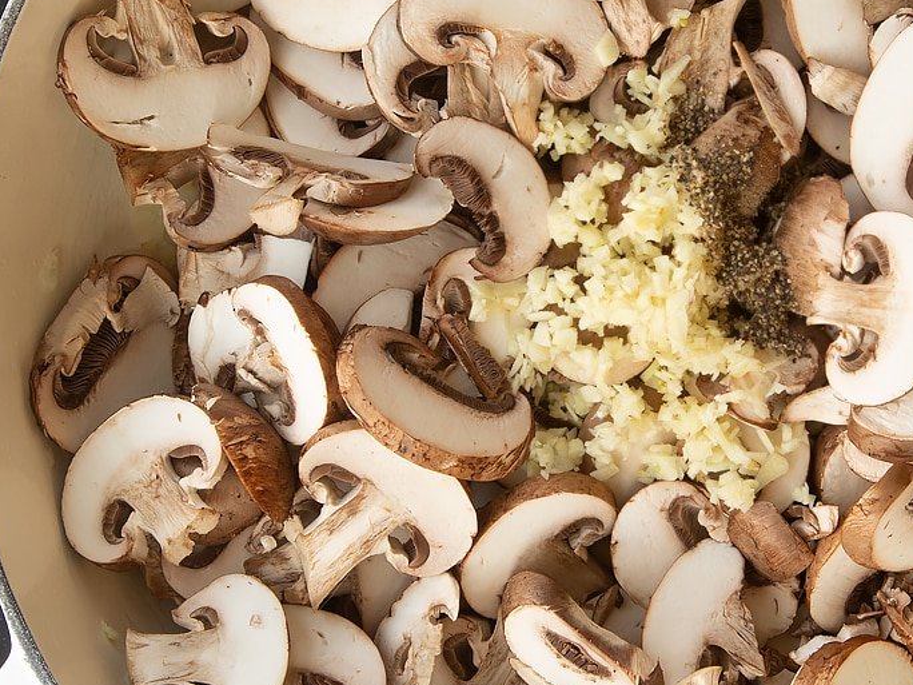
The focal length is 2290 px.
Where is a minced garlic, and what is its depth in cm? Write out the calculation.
Pixel: (637, 329)
Endpoints: (561, 112), (733, 506)
Apparent size = sqrt((733 - 561)**2 + (506 - 112)**2) = 430 px
Real size ~ 8.6 cm
Depth = focal length * real size / apparent size = 2290 * 8.6 / 430 = 45.8 cm
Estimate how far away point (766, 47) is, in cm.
48.8
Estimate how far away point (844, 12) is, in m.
0.471
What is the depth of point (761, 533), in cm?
47.6
